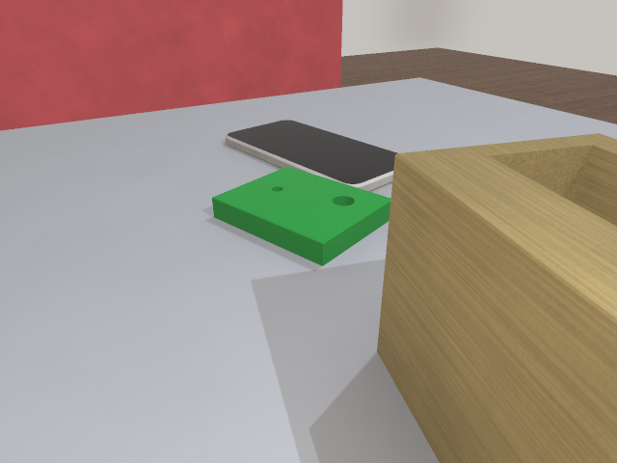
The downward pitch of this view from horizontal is 29 deg.
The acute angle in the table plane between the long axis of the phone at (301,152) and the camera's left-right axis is 48 deg.
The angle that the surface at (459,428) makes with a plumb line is 0 deg.
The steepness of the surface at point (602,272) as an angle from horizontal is 0 deg.
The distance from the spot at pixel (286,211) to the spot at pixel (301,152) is 0.11 metres.
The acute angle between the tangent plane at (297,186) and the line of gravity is 90 deg.
